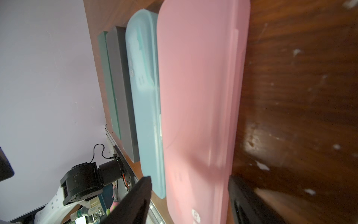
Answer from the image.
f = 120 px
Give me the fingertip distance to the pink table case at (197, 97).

6.2 cm.

